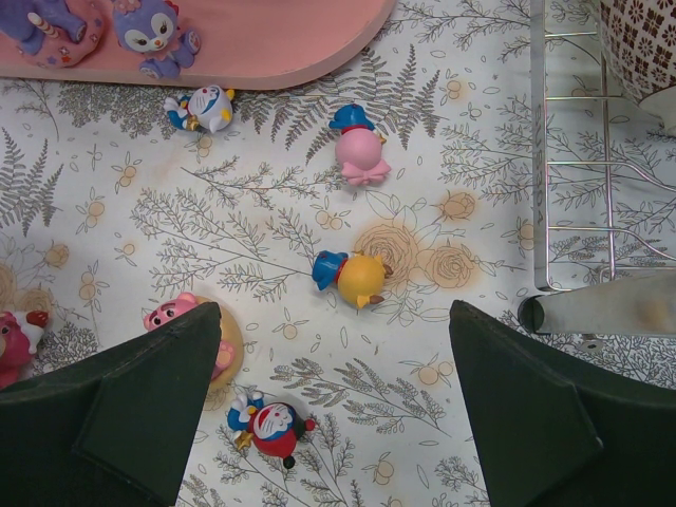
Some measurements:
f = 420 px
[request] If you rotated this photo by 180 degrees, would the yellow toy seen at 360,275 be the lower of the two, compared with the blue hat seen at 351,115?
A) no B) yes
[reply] A
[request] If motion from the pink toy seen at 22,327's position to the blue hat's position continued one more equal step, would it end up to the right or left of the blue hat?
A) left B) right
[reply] B
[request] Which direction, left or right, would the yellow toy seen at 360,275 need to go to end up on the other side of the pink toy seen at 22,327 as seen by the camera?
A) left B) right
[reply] A
